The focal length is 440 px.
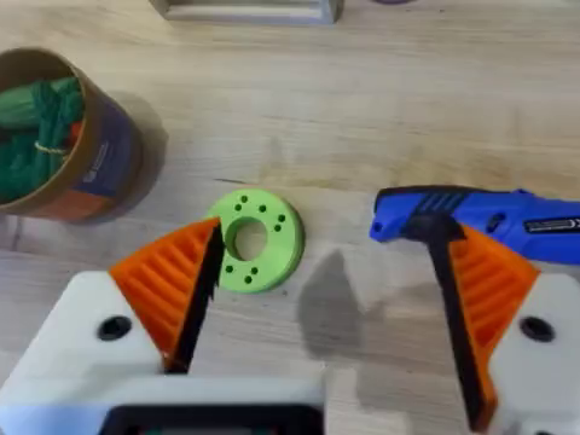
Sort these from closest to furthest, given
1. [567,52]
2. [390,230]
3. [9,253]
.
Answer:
[390,230], [567,52], [9,253]

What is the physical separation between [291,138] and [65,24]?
301 mm

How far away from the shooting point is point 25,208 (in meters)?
0.348

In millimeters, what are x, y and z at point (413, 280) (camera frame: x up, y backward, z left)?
(-51, -350, -99)

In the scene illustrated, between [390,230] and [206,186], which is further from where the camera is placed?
[206,186]

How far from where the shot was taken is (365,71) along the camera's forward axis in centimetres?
39.8

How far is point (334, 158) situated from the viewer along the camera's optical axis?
1.273 ft

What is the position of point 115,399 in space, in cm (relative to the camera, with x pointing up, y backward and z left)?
(-4.7, -11.7, 4.5)

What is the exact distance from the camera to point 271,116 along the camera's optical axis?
0.412 meters

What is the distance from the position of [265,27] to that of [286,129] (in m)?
0.114

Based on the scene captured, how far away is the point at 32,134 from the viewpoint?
390 millimetres

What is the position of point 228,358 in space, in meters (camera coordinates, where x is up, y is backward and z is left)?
(-0.117, -0.374, 0.050)

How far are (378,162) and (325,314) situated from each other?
13.6 centimetres

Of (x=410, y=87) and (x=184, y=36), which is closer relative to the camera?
(x=410, y=87)

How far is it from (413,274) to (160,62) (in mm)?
326

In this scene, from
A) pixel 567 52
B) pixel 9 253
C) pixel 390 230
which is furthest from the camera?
pixel 9 253

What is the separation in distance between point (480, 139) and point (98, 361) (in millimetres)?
331

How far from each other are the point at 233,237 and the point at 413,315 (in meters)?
0.164

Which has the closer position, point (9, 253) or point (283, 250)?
point (283, 250)

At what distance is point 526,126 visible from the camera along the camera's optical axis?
35.3 centimetres

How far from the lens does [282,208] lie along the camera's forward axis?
0.368m

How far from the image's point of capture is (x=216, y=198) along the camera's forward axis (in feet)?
1.335

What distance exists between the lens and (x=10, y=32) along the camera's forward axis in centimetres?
51.4
